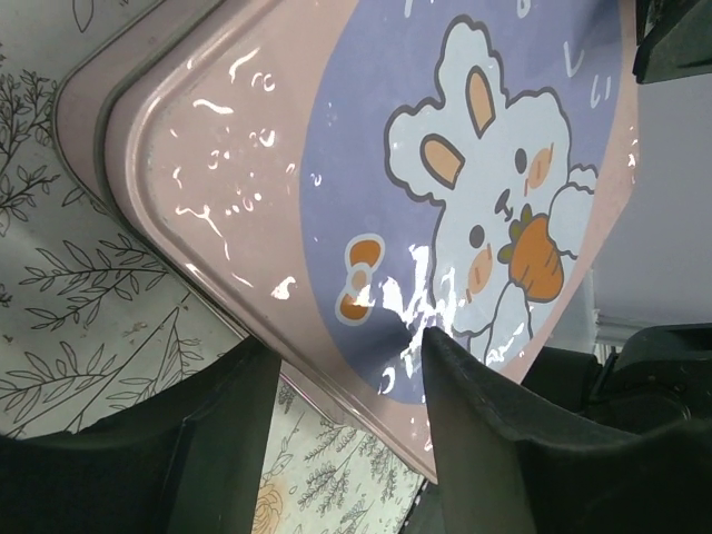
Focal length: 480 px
Q1. my fingertips and the divided tin box at (361,155): how far apart? Measure in meters. A rough figure will do.
A1. 0.06

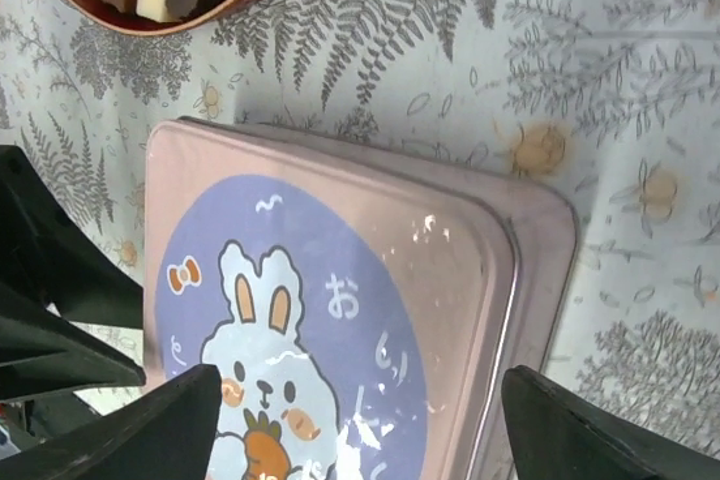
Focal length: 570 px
Q2. my fingertips and the pink rabbit-lidded metal tin at (356,268): how far apart? Measure in meters. A rough figure will do.
A2. 0.05

